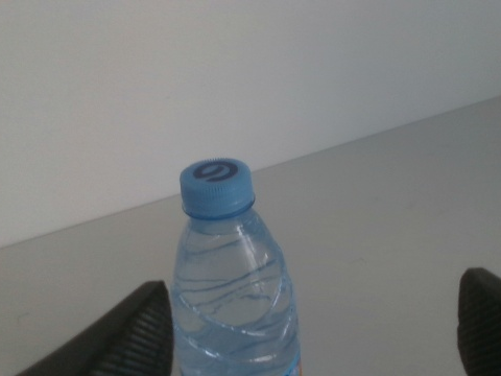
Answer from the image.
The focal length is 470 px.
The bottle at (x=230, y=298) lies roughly 11 cm from the fingertips.
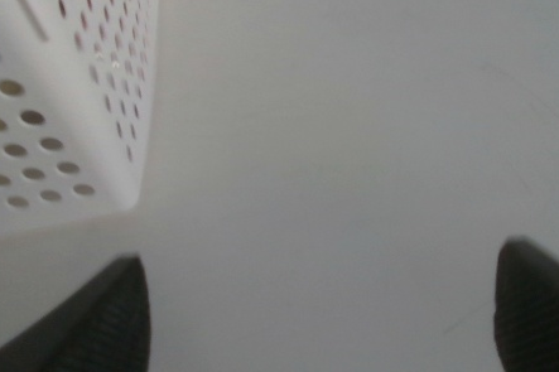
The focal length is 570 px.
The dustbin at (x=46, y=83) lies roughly 15 cm from the fingertips.
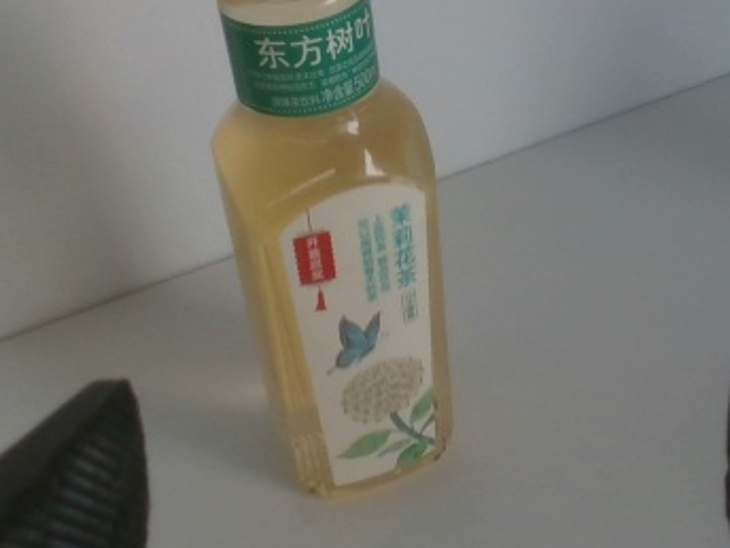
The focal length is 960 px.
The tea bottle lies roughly 14 cm from the fingertips.
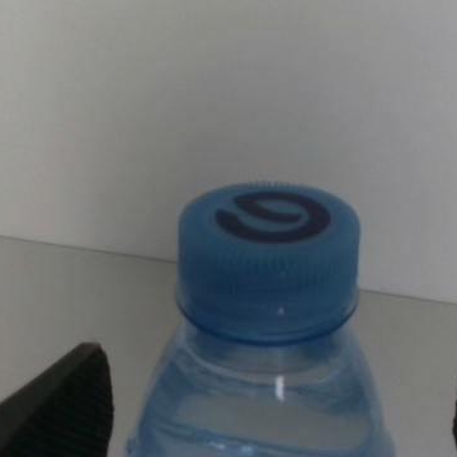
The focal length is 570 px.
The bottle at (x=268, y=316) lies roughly 22 cm from the fingertips.
